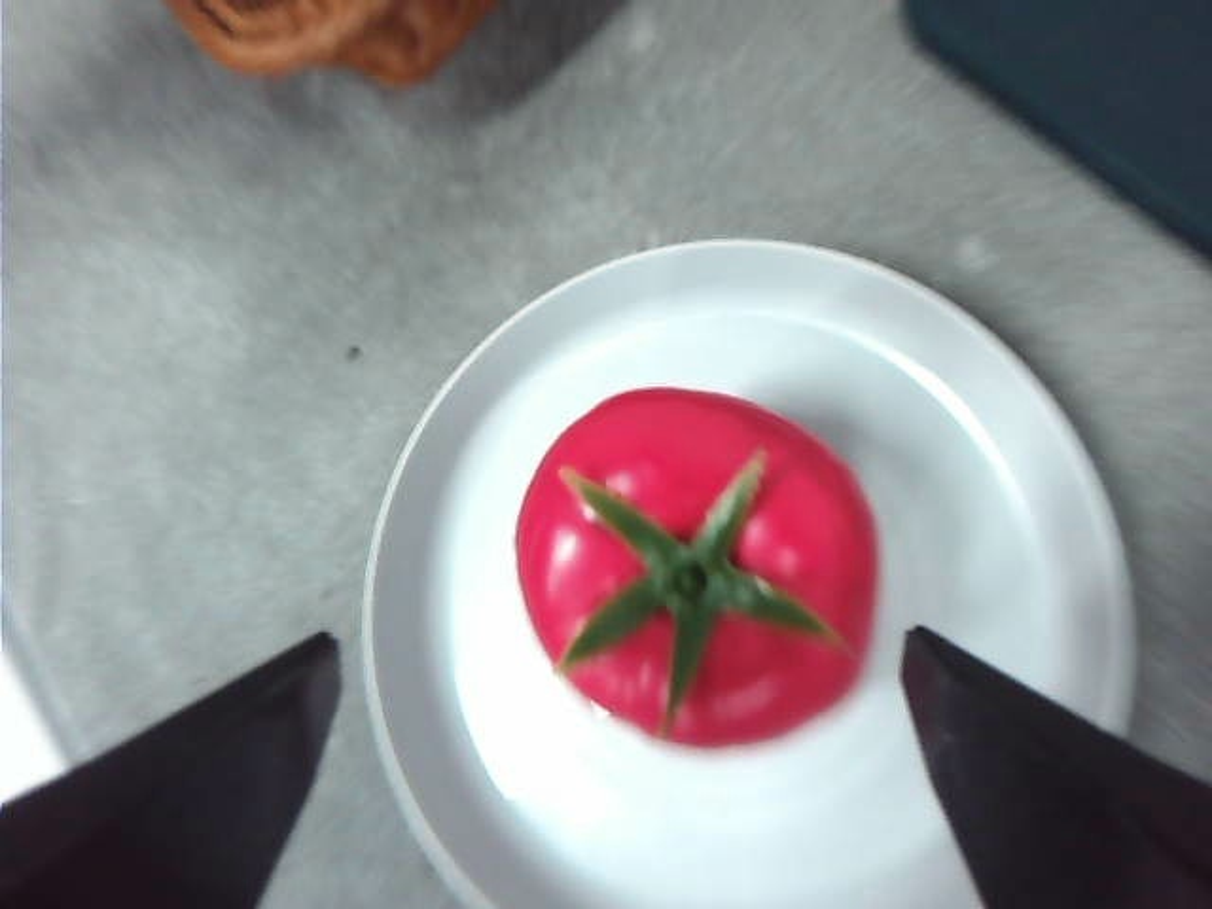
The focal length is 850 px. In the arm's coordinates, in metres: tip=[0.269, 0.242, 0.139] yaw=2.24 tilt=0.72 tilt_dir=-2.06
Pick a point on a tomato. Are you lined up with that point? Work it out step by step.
Tomato: pixel (697, 565)
Spot straight below the gripper: (696, 667)
Offset right in the image ≈ 0.000 m
Offset up in the image ≈ 0.019 m
Image right, in the arm's axes = (cos(yaw), sin(yaw)) = (cos(2.24), sin(2.24)) = (-0.620, 0.784)
Image up, in the arm's axes = (-sin(yaw), cos(yaw)) = (-0.784, -0.620)
Move = offset right × image right + offset up × image up = 0.000 × (-0.620, 0.784) + 0.019 × (-0.784, -0.620) = (-0.015, -0.012) m
New position = tip + move = (0.269, 0.242) + (-0.015, -0.012) = (0.254, 0.230) m
Length of the move = √((-0.015)² + (-0.012)²) = 0.019 m
Lined up (within 0.02 m)? 0.019 < 0.02, so yes
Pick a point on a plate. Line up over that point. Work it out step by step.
Plate: pixel (985, 455)
Spot straight below the gripper: (696, 667)
Offset right in the image ≈ 0.059 m
Offset up in the image ≈ 0.052 m
Image right, in the arm's axes = (cos(yaw), sin(yaw)) = (cos(2.24), sin(2.24)) = (-0.620, 0.784)
Image up, in the arm's axes = (-sin(yaw), cos(yaw)) = (-0.784, -0.620)
Move = offset right × image right + offset up × image up = 0.059 × (-0.620, 0.784) + 0.052 × (-0.784, -0.620) = (-0.077, 0.014) m
New position = tip + move = (0.269, 0.242) + (-0.077, 0.014) = (0.192, 0.256) m
Length of the move = √((-0.077)² + 0.014²) = 0.078 m
Lined up before moving (within 0.02 m)? 0.078 ≥ 0.02, so no
